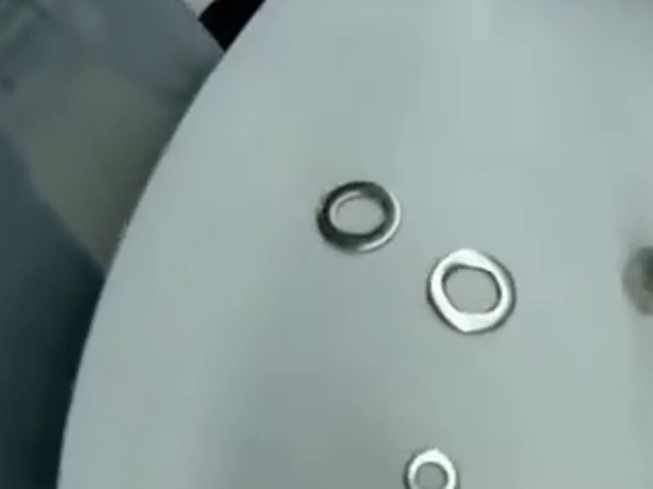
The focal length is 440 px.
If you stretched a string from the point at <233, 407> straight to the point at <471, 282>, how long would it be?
Around 10.5 centimetres, point to point.

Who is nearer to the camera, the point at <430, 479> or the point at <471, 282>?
It looks like the point at <430, 479> is nearer.

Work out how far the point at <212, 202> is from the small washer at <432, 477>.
Somewhere around 15.5 centimetres.

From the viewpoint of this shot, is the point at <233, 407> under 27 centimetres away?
yes

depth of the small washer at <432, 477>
Roughly 13.1 centimetres from the viewpoint.

